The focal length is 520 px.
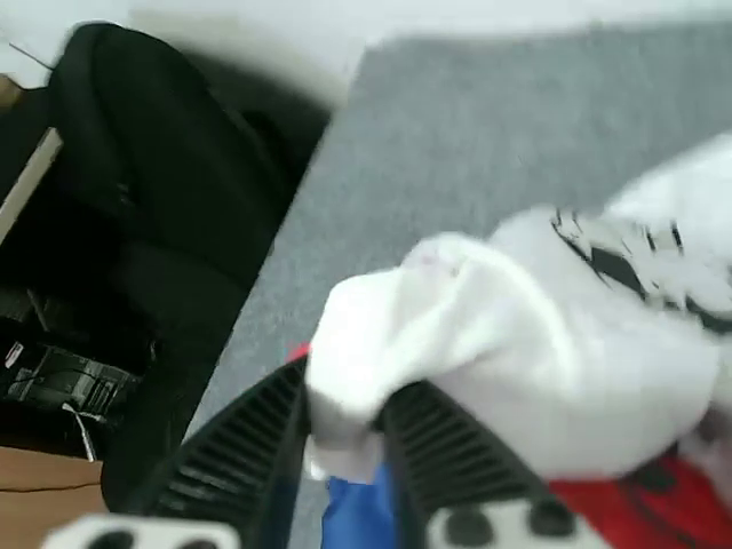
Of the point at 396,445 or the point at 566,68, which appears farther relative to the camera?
the point at 566,68

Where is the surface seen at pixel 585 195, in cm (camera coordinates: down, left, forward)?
(-4.6, -13.8, 31.6)

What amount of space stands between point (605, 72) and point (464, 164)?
0.339ft

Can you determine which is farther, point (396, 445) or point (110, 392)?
point (110, 392)

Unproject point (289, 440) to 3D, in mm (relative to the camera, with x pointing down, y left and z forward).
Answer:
(34, 13, 104)

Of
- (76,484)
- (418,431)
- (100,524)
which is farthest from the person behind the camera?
(76,484)

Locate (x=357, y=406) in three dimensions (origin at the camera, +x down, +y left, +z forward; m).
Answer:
(0.030, 0.000, 0.117)

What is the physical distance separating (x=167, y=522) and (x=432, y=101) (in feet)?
1.14

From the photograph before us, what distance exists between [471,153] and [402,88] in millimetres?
82

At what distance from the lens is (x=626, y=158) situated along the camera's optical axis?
1.032 feet

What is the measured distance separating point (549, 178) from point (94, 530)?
1.028 feet

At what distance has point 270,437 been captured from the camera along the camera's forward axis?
10.0 centimetres

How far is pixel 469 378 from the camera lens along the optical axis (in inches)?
5.05

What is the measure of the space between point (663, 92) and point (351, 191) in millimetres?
205

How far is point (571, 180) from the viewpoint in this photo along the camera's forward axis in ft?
1.05

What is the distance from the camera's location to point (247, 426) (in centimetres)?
10.1

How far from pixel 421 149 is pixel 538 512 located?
314mm

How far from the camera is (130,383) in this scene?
26.60 inches

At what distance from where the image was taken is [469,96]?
0.36 m

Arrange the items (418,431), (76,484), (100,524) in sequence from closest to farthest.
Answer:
(100,524) < (418,431) < (76,484)

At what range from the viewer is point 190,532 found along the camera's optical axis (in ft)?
0.24

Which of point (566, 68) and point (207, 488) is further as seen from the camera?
point (566, 68)

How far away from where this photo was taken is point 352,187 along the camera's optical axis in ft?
1.24
